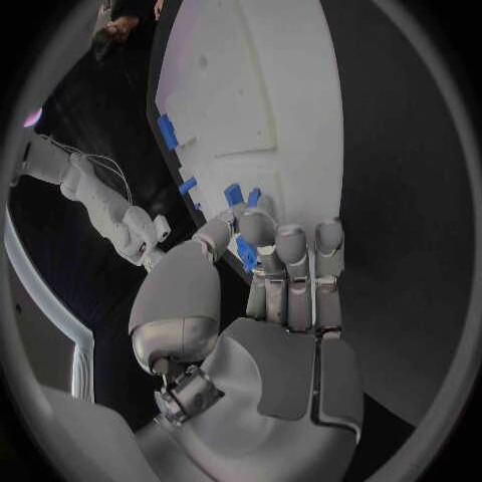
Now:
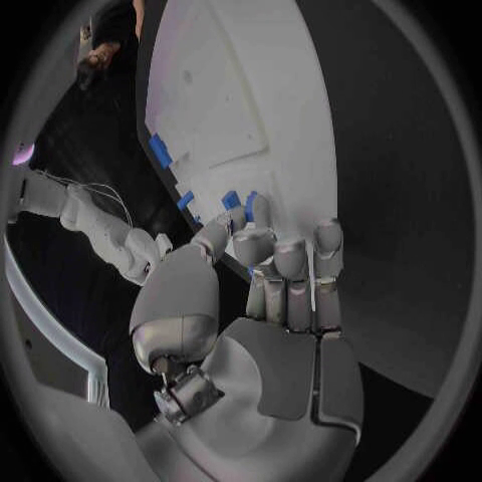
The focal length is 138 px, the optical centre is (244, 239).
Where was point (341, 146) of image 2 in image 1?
[350, 159]
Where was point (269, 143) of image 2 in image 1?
[278, 142]
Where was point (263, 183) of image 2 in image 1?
[268, 181]
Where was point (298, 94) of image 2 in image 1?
[313, 100]
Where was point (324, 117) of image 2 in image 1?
[336, 128]
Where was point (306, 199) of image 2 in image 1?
[309, 205]
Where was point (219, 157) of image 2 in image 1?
[226, 148]
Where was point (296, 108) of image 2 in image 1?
[309, 113]
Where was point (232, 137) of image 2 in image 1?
[241, 130]
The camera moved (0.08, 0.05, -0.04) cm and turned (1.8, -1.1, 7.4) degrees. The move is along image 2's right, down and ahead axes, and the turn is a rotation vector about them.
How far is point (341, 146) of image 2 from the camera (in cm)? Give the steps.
In image 1: (350, 159)
Lens distortion: too large to triangulate
Depth by eye ≈ 6.8 cm
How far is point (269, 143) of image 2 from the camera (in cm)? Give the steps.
In image 1: (278, 142)
Lens distortion: too large to triangulate
Depth by eye ≈ 10.1 cm
